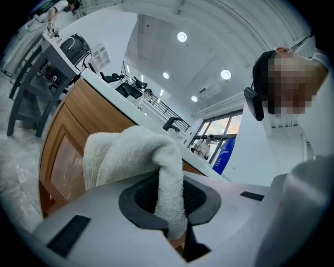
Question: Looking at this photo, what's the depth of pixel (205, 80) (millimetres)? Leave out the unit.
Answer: 4870

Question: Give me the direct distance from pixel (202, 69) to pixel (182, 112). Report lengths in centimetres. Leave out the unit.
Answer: 429.9

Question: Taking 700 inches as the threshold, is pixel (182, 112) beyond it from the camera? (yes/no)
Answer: no

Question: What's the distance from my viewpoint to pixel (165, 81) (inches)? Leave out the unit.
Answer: 276.5

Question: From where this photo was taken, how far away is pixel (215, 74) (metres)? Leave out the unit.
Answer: 4.071

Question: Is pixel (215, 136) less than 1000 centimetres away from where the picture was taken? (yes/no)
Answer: yes

